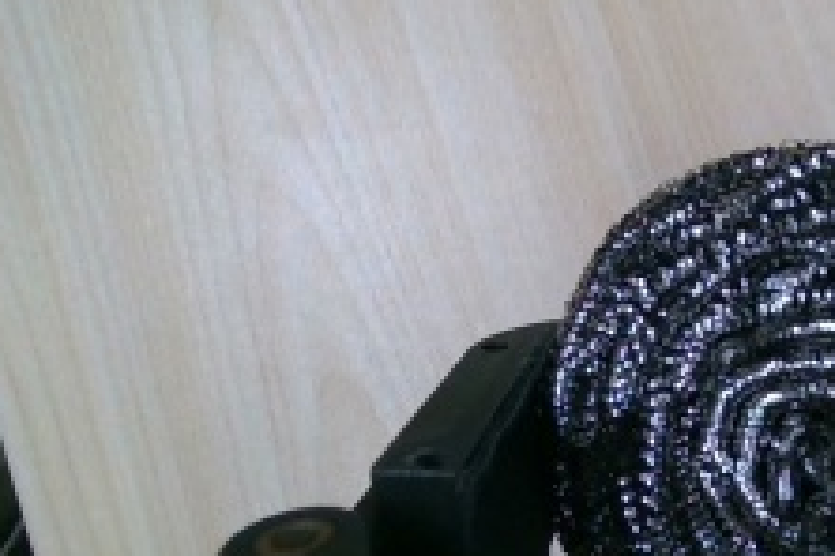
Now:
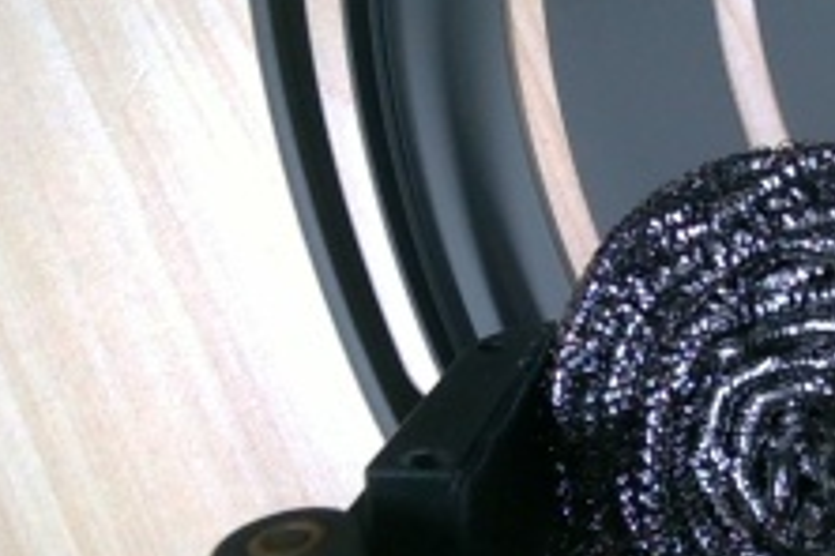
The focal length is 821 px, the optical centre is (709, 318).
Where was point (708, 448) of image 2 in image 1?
moved
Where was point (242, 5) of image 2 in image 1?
out of view
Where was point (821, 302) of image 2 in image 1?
moved
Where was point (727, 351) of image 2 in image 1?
moved
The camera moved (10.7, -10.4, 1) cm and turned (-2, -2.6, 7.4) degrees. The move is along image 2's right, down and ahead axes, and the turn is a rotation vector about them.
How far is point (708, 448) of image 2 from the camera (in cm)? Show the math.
In image 1: it moved, so can't triangulate
Depth by eye ≈ 6.9 cm
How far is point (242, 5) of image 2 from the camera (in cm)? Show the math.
In image 1: out of view, so can't triangulate
Depth by eye ≈ 16.3 cm
